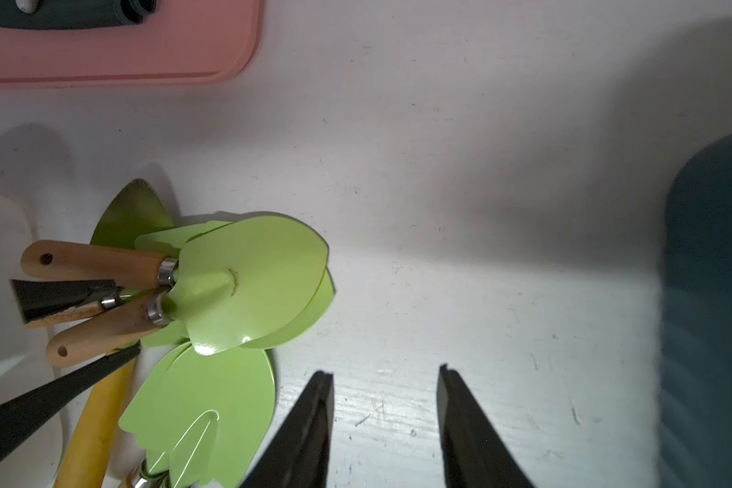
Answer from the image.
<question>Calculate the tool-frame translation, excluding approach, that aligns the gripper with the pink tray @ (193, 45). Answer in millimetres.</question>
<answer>left by 143; up by 89</answer>
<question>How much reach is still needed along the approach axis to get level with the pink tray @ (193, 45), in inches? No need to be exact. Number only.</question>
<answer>8</answer>
